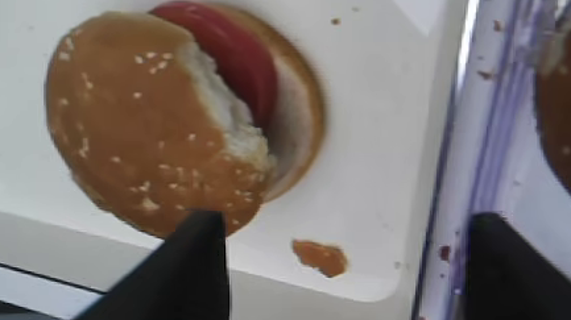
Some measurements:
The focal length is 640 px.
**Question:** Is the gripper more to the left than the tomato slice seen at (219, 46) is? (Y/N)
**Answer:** N

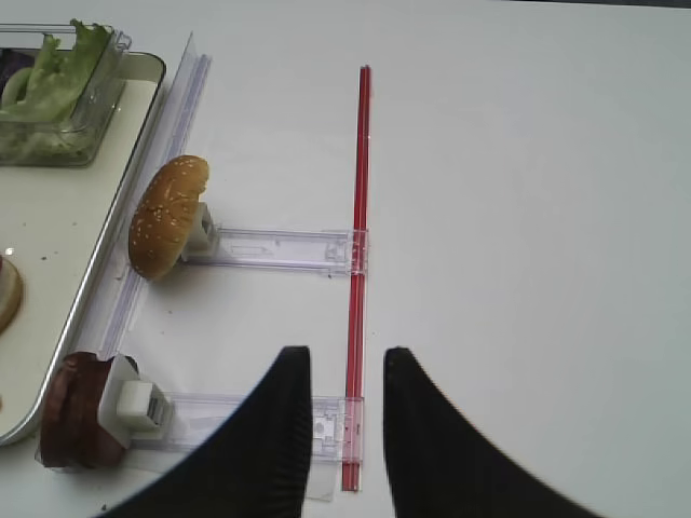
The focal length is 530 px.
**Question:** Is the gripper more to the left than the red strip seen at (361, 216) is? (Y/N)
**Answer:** Y

